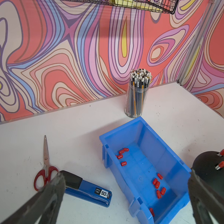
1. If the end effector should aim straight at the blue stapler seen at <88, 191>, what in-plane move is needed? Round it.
0.09 meters left, 0.22 meters down
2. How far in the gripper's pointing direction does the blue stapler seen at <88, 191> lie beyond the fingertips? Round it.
around 0.13 meters
